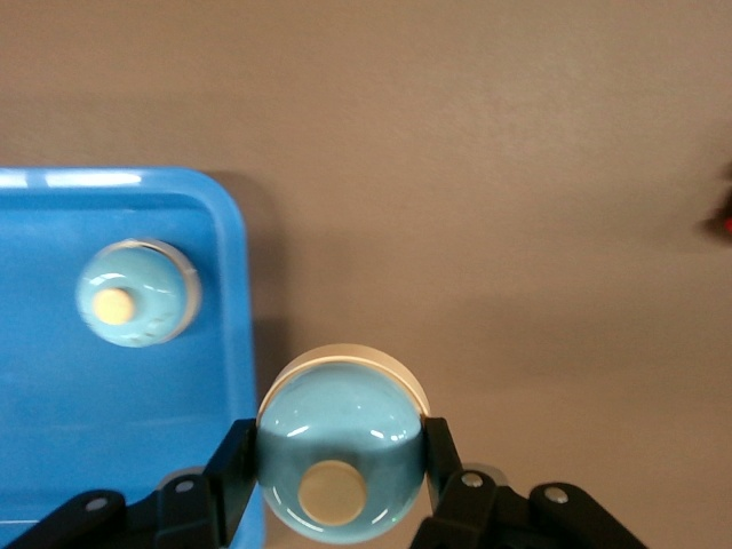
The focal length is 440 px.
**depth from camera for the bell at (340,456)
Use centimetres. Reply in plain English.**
The camera is 13.2 centimetres from the bell at (340,456).

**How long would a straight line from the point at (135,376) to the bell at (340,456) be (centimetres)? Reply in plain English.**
Somewhere around 20.8 centimetres.

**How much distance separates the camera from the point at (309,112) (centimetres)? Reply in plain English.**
Its depth is about 25.5 centimetres.

